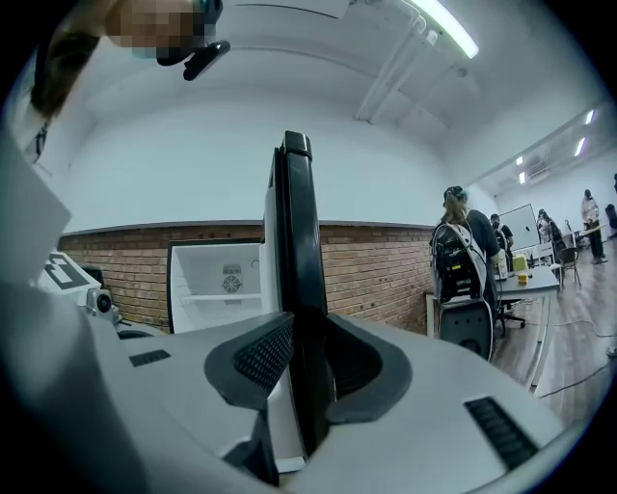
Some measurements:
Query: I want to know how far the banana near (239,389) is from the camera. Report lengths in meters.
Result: No banana in view.
